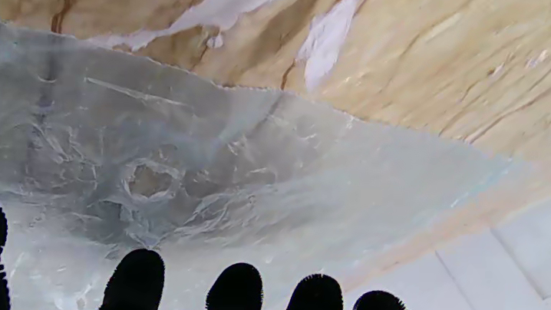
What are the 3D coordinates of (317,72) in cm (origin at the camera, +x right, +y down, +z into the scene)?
(1.1, -2.3, 12.4)

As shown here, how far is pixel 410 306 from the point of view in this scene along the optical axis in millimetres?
434

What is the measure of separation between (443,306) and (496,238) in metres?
0.077

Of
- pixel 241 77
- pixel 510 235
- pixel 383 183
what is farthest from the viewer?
pixel 510 235

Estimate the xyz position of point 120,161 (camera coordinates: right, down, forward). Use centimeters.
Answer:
(-4.5, 0.2, 11.6)

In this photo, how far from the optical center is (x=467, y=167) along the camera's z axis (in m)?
0.248

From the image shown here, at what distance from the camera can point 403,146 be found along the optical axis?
188mm

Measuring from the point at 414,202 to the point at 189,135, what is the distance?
6.98 inches

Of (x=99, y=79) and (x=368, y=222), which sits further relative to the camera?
(x=368, y=222)

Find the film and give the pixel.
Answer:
(75, 135)

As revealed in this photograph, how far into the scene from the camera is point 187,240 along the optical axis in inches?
7.12

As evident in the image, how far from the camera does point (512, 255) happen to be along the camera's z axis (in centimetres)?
40.5

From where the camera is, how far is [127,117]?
0.103 meters

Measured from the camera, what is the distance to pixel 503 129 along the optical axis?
21.6 centimetres

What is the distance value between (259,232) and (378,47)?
111 mm

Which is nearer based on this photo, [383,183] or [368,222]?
[383,183]

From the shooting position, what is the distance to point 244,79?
0.370 ft

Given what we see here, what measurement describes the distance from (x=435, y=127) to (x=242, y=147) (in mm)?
88
